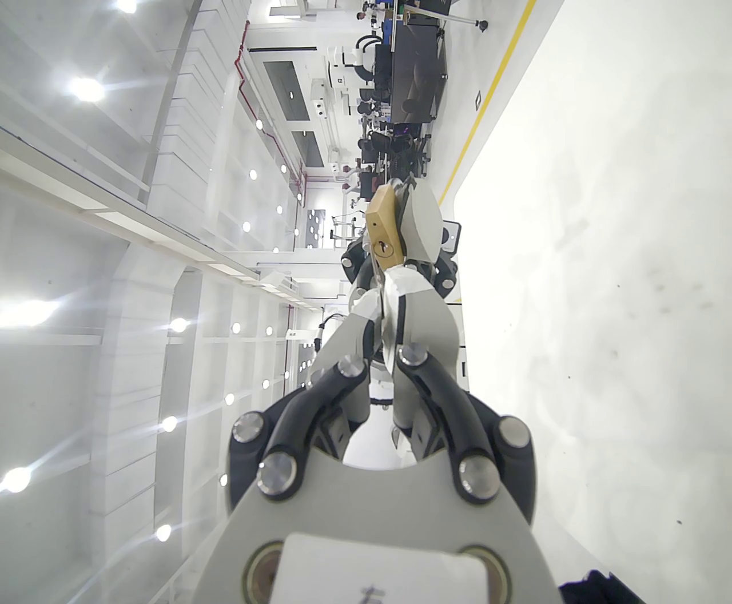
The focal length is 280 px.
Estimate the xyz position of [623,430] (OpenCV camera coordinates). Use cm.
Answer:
(23.0, 13.0, 24.1)

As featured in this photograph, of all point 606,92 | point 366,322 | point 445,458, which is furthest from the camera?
point 606,92

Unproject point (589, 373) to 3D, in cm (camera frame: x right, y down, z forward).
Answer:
(22.7, 8.8, 28.3)

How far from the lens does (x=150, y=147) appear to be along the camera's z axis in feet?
11.866

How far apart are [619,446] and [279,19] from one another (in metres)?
7.511

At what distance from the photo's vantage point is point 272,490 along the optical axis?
6.4cm

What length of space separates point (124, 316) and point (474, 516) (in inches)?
186.95

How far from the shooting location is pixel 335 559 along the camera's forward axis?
54mm

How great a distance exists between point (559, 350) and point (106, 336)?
15.734 feet

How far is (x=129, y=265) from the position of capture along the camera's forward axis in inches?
139.17

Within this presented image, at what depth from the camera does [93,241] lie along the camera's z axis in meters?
3.361

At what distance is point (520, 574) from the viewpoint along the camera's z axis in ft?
0.172

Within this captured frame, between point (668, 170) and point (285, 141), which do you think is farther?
point (285, 141)

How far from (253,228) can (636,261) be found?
22.677 feet

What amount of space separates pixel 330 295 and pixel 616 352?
6750 mm

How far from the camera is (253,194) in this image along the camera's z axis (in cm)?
631.8

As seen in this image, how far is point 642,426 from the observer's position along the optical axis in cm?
22.2

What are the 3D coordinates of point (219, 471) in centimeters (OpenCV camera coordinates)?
(-335.3, 397.6, 577.3)

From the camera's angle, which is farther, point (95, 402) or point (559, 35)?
point (95, 402)

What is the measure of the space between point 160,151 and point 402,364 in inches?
195.93

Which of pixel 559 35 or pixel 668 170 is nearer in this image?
pixel 668 170

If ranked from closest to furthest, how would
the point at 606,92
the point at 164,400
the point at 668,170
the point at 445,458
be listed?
the point at 445,458, the point at 668,170, the point at 606,92, the point at 164,400

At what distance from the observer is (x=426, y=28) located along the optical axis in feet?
11.851
